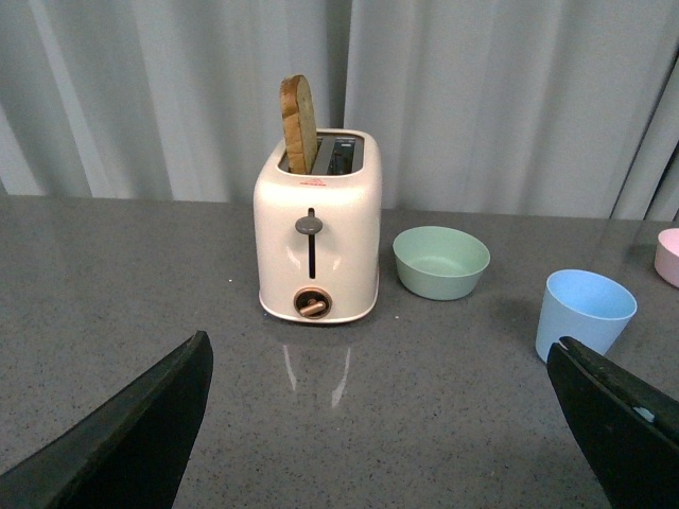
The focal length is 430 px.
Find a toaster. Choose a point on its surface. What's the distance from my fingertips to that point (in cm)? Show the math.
Where the fingertips would meet: at (376, 349), depth ≈ 10.2 cm
Toaster: at (316, 220), depth ≈ 37.7 cm
Forward = object depth − fingertip depth = 37.7 − 10.2 = 27.5 cm
Right of the fingertips ≈ -2.9 cm
Down from the fingertips ≈ -5.7 cm
Straight-line distance = √(forward² + right² + down²) = √(27.5² + (-2.9)² + (-5.7)²) = 28.2 cm
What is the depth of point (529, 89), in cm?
62.1
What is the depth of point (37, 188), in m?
0.74
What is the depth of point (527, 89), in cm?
62.2
